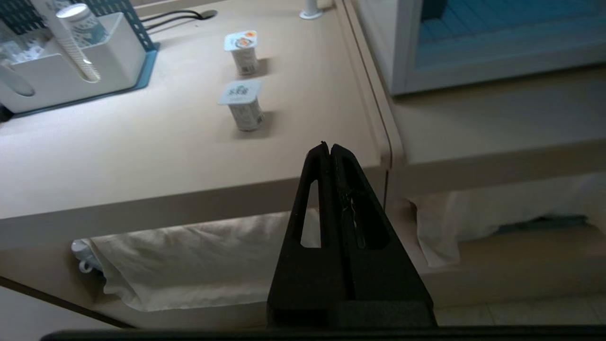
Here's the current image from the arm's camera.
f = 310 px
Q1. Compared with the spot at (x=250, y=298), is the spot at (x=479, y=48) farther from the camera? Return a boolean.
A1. false

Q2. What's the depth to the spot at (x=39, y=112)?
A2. 25.5 inches

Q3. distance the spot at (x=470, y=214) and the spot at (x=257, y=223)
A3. 20.3 inches

